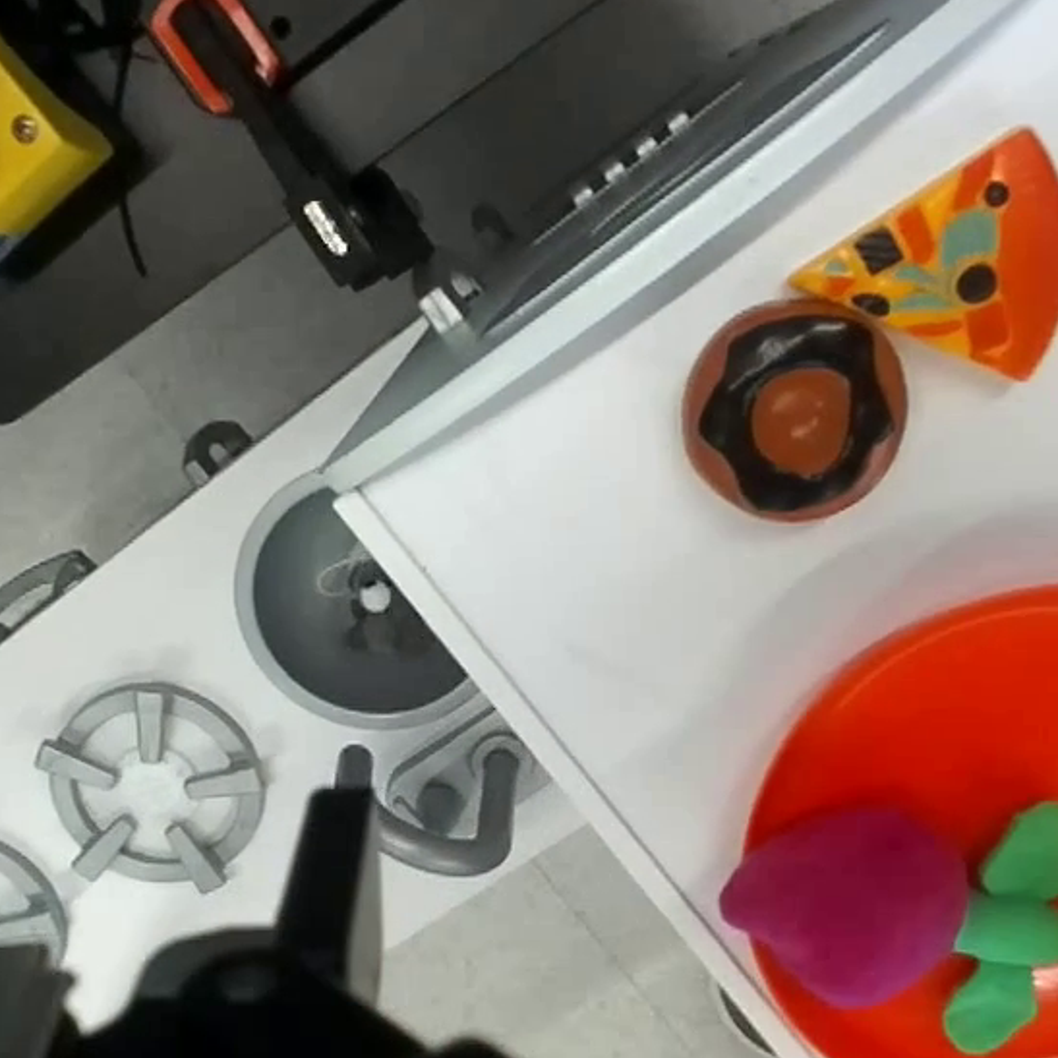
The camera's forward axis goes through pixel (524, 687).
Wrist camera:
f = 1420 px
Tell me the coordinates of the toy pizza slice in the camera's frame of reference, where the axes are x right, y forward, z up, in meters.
0.118, 0.365, 0.110
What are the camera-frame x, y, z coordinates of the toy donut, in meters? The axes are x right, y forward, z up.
0.075, 0.375, 0.069
